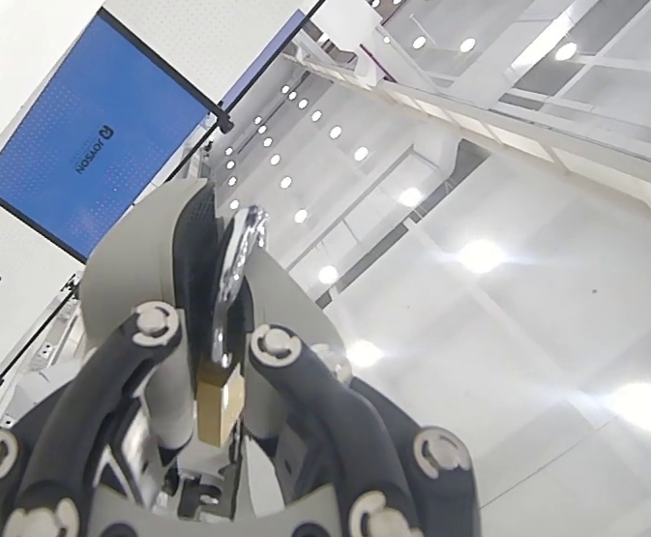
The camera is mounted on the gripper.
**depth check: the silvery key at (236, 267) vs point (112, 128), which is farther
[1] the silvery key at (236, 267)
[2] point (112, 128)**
2

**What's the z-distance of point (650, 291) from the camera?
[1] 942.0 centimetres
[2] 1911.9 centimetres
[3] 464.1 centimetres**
3

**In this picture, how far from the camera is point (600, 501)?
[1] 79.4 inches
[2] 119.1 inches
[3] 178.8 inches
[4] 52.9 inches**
3

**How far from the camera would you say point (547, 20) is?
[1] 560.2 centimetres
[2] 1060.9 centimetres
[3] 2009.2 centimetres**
1

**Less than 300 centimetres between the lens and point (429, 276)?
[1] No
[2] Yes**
1

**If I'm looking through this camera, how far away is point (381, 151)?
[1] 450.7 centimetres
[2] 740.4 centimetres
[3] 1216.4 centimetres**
2

